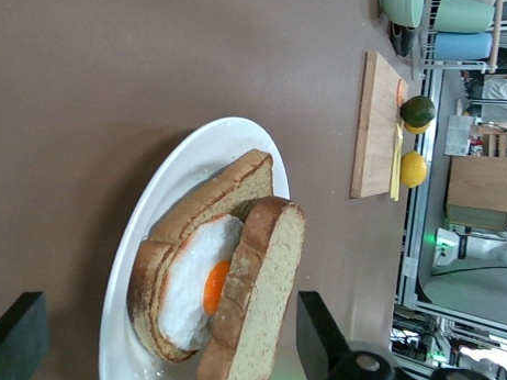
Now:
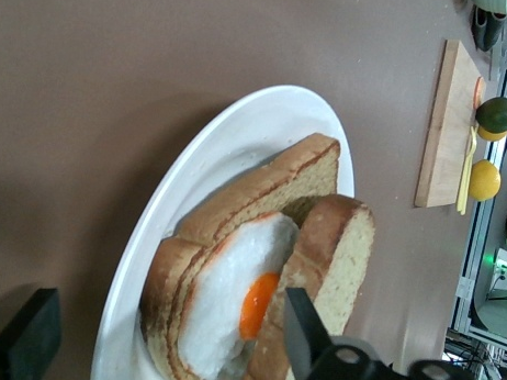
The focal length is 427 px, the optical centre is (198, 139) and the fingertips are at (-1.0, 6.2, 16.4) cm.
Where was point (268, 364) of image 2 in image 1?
[226, 327]
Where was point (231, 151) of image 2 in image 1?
[188, 169]
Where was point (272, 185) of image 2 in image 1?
[221, 193]
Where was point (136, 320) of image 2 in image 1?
[125, 304]
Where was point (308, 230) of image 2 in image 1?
[249, 225]
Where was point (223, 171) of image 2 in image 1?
[183, 186]
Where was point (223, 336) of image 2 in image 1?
[191, 312]
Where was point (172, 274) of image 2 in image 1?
[150, 267]
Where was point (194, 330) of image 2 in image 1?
[170, 308]
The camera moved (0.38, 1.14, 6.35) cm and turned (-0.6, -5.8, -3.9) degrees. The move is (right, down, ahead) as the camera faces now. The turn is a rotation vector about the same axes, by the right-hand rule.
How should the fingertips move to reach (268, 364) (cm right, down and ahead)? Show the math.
Same point in image 1: (226, 327)
Lens distortion: small
Without the rotation = (226, 327) rotated by (0.6, 5.8, 3.9) degrees = (257, 327)
Disparity in y = 327 - 364 = -37 px
Pixels from centre = 327 - 139 = 188 px
Depth = (focal length * move down - pixels from centre * move ahead) / disparity = (427 * 1.14 - 188 * 6.35) / (-37) = (486.78 - 1193.8) / (-37) = -707.02 / (-37) = 19.1 cm
Right of the camera = (x - centre x) * depth / focal length = (268 - 198) * 19.1 / 427 = 3.1 cm
Down from the camera = (y - centre y) * depth / focal length = (364 - 139) * 19.1 / 427 = 10.1 cm
Offset = (right, down, depth) - fingertips = (3.1, 10.1, 19.1) - (-1.0, 6.2, 16.4) = (4.1, 3.9, 2.7) cm
Is that point where the fingertips would close? no
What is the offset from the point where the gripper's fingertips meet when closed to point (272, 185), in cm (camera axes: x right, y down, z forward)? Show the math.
Same point in image 1: (221, 193)
Lens distortion: small
Without the rotation = (221, 193) rotated by (0.6, 5.8, 3.9) degrees = (261, 192)
Disparity in x = 261 - 272 = -11 px
Pixels from centre = 261 - 198 = 63 px
Depth = (focal length * move right - pixels from centre * move ahead) / disparity = (427 * 0.38 - 63 * 6.35) / (-11) = (162.26 - 400.05) / (-11) = -237.79 / (-11) = 21.6 cm
Right of the camera = (x - centre x) * depth / focal length = (272 - 198) * 21.6 / 427 = 3.7 cm
Down from the camera = (y - centre y) * depth / focal length = (185 - 139) * 21.6 / 427 = 2.3 cm
Offset = (right, down, depth) - fingertips = (3.7, 2.3, 21.6) - (-1.0, 6.2, 16.4) = (4.7, -3.9, 5.2) cm
Is that point where the fingertips would close? no
